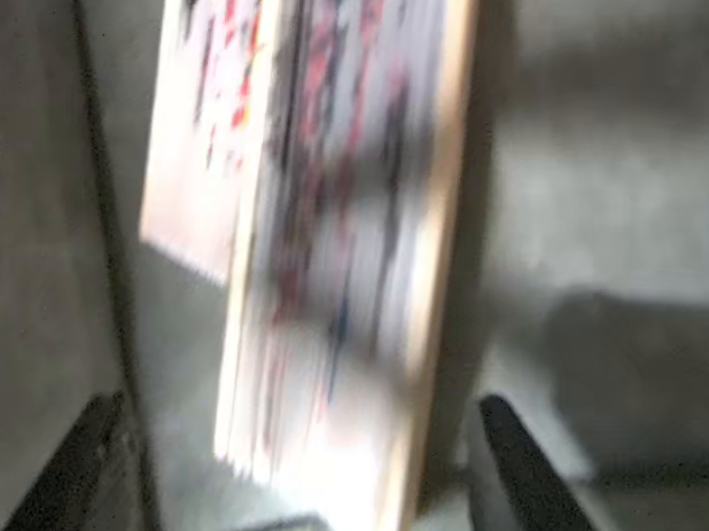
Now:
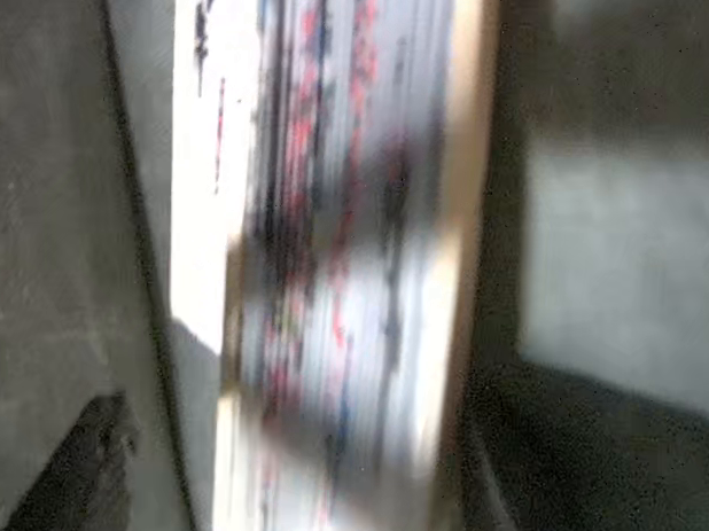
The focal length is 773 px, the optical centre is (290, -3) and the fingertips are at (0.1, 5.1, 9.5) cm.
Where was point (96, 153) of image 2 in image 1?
[66, 99]
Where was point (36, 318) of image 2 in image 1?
[14, 231]
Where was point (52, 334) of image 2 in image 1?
[28, 246]
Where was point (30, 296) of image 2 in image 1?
[9, 211]
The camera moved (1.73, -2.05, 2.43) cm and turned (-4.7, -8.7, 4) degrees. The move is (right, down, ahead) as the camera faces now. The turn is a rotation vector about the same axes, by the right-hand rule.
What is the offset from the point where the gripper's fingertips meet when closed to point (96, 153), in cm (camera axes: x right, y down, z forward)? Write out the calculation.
Same point in image 1: (66, 99)
Lens distortion: small
With the camera's turn undone = (66, 99) rotated by (4.7, 8.7, -4) degrees = (195, 44)
Disparity in y = 44 − 153 = -109 px
Pixels from centre = 44 − (-3) = 47 px
Depth = (focal length × move down − pixels from centre × move ahead) / disparity = (773 × (-2.05) − 47 × 2.43) / (-109) = (-1584.65 − 114.21) / (-109) = -1698.86 / (-109) = 15.6 cm
Right of the camera ≈ -3.9 cm
Down from the camera ≈ 2.9 cm
From the fingertips = (right, down, depth) − fingertips = (-3.9, 2.9, 15.6) − (0.1, 5.1, 9.5) = (-4.0, -2.2, 6.1) cm
Between the fingers? no
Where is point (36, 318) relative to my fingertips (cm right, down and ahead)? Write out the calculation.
Same point in image 1: (14, 231)
Lens distortion: small
With the camera's turn undone = (14, 231) rotated by (4.7, 8.7, -4) degrees = (158, 169)
Disparity in y = 169 − 318 = -149 px
Pixels from centre = 169 − (-3) = 172 px
Depth = (focal length × move down − pixels from centre × move ahead) / disparity = (773 × (-2.05) − 172 × 2.43) / (-149) = (-1584.65 − 417.96) / (-149) = -2002.61 / (-149) = 13.4 cm
Right of the camera ≈ -4.4 cm
Down from the camera ≈ 5.2 cm
From the fingertips = (right, down, depth) − fingertips = (-4.4, 5.2, 13.4) − (0.1, 5.1, 9.5) = (-4.5, 0.1, 3.9) cm
Between the fingers? no
